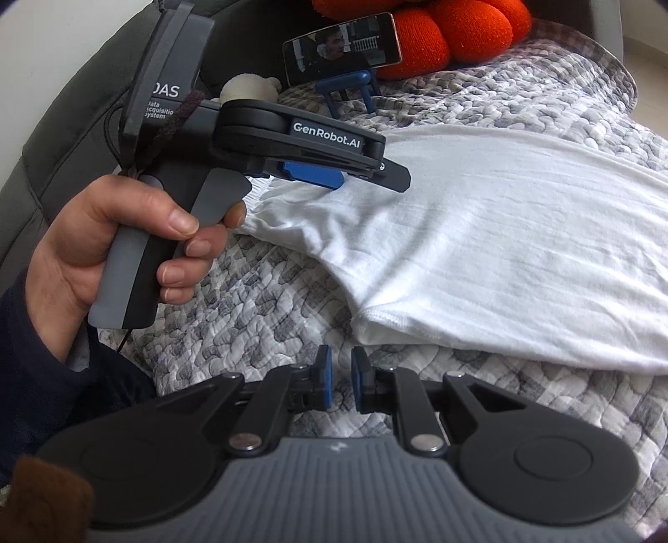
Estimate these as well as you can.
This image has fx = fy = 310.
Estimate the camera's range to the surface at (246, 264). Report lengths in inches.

Looks like 12 inches.

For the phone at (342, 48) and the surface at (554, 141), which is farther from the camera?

The phone at (342, 48), by depth.

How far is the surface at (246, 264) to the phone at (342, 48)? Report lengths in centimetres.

30 centimetres

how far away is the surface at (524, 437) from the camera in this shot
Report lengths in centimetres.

The camera is 5 centimetres from the surface at (524, 437).

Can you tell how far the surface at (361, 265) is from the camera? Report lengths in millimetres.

Close to 198 millimetres.

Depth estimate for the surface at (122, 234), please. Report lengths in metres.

Estimated at 0.14 metres.

